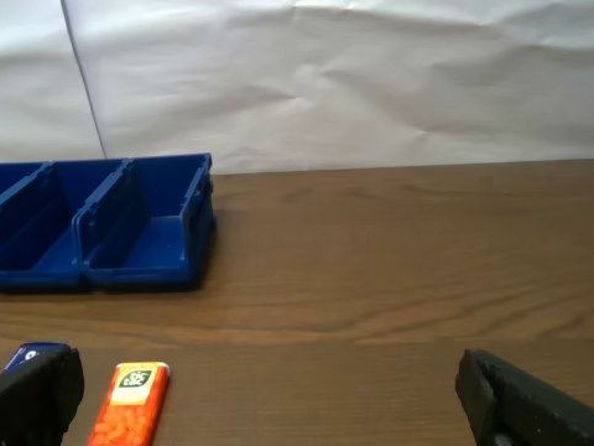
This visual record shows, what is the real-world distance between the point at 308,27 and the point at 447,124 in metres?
0.234

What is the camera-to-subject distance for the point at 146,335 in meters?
0.331

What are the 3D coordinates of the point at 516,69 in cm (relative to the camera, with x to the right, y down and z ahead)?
(28.6, -20.0, 54.6)

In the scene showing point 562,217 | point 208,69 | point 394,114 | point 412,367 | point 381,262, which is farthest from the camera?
point 394,114

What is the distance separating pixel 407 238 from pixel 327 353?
0.610ft

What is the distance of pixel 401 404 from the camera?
0.272 m

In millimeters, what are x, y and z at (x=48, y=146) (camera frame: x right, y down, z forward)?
(-364, -112, 572)

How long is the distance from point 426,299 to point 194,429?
0.219 meters

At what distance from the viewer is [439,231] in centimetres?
46.0

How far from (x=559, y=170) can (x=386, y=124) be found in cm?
25.1

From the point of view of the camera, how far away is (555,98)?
568 mm

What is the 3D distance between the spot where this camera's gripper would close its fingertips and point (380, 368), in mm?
222

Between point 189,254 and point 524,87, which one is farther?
point 524,87

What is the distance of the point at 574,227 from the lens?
45.8cm

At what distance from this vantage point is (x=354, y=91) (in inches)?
21.58

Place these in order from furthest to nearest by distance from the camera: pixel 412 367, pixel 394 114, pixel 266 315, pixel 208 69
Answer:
pixel 394 114, pixel 208 69, pixel 266 315, pixel 412 367

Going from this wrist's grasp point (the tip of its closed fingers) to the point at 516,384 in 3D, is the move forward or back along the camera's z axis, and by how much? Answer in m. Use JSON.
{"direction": "back", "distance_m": 0.019}

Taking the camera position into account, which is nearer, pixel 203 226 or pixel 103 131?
pixel 203 226

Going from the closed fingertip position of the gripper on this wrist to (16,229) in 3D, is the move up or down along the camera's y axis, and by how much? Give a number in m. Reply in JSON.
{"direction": "up", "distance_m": 0.025}

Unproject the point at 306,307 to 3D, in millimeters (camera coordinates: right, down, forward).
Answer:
(8, 74, 356)

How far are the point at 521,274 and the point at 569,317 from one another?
5.9 centimetres

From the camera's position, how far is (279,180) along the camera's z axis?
58.6cm

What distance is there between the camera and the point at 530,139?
598 millimetres

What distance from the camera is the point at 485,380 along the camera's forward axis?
0.293 feet

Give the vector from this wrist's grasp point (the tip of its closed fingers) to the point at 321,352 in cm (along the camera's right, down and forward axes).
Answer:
(2.4, 6.8, 21.3)

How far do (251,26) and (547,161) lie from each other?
1.527ft

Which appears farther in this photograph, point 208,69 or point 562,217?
point 208,69
